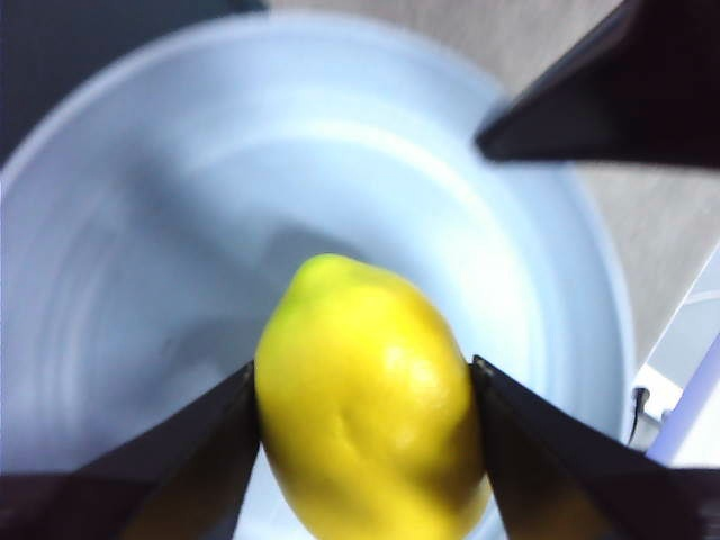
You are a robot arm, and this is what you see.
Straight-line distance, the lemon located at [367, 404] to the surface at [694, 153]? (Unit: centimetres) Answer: Just about 9.2 centimetres.
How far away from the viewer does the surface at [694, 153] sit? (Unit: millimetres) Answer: Depth: 116 millimetres.
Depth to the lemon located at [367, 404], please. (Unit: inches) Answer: Around 4.2 inches.
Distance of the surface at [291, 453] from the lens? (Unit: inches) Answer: The depth is 4.4 inches.
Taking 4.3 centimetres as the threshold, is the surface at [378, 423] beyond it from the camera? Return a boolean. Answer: true
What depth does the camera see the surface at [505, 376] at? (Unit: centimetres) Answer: It's about 11.7 centimetres away.
